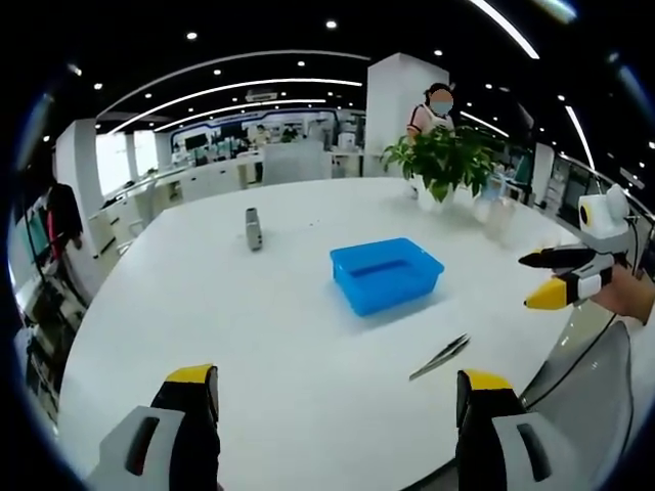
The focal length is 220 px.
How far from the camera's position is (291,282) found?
1.271 feet

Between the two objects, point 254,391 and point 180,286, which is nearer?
point 254,391

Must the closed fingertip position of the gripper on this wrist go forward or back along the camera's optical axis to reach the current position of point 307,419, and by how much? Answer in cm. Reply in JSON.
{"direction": "forward", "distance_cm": 7.5}

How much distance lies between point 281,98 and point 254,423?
5760mm

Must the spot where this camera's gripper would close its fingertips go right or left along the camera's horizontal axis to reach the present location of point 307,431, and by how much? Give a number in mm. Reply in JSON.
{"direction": "left", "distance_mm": 37}

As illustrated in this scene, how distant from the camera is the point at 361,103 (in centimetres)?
433.3

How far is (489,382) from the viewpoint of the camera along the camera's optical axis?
2.82 inches

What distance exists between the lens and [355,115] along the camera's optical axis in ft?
14.822

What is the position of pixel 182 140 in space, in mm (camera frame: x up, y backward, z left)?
(3055, -3611, 3854)

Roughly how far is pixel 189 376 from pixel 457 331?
0.338 meters

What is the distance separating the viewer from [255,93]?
143.59 inches

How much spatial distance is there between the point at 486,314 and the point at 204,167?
2853mm

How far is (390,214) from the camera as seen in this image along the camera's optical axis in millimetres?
679

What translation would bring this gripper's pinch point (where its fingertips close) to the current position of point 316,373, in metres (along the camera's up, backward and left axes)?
(-0.076, -0.126, 0.031)

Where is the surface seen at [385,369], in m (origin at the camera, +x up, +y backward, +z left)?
(-0.133, -0.246, -0.058)

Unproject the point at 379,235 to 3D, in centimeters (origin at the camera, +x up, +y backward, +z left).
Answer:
(7.4, -54.7, -10.3)

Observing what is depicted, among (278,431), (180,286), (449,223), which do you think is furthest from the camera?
(449,223)

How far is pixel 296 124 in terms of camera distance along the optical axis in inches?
175.58

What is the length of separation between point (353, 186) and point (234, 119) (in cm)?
512.2

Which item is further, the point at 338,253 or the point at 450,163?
the point at 450,163

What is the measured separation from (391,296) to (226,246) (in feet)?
1.387

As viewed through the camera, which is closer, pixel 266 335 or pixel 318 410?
pixel 318 410

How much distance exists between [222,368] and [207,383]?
0.205 m

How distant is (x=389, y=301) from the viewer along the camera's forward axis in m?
0.328

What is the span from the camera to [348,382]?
0.764 feet

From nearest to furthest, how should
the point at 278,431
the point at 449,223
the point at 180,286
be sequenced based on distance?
the point at 278,431, the point at 180,286, the point at 449,223

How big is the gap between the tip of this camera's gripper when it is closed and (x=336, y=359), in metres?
0.158
